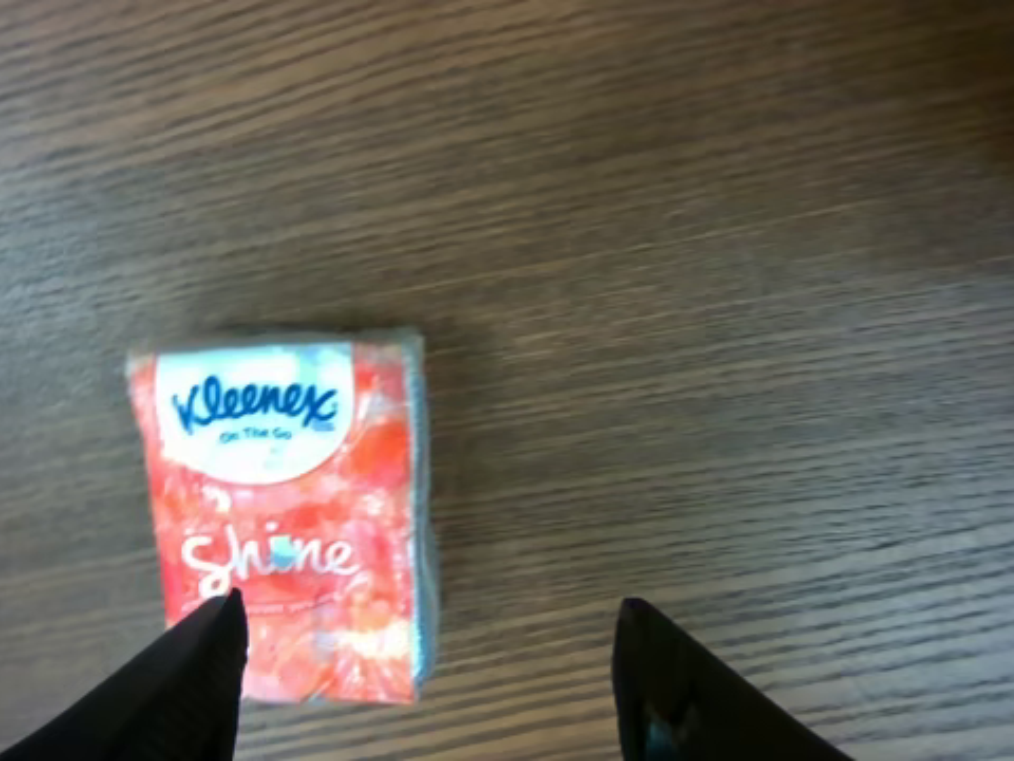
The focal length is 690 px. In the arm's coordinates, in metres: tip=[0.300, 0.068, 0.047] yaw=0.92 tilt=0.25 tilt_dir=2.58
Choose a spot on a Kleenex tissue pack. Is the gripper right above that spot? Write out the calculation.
Kleenex tissue pack: pixel (284, 508)
Going straight down, the gripper lands at: (433, 527)
Offset right in the picture ~ -0.027 m
Offset up in the picture ~ 0.004 m
Picture right, in the arm's axes = (cos(yaw), sin(yaw)) = (cos(0.92), sin(0.92)) = (0.606, 0.796)
Picture up, in the arm's axes = (-sin(yaw), cos(yaw)) = (-0.796, 0.606)
Move = offset right * picture right + offset up * picture up = -0.027 * (0.606, 0.796) + 0.004 * (-0.796, 0.606) = (-0.020, -0.019) m
New position = tip + move = (0.300, 0.068) + (-0.020, -0.019) = (0.280, 0.049) m
Distance to move = sqrt((-0.020)**2 + (-0.019)**2) = 0.028 m
Lined up (within 0.02 m)? 0.028 >= 0.02, so no
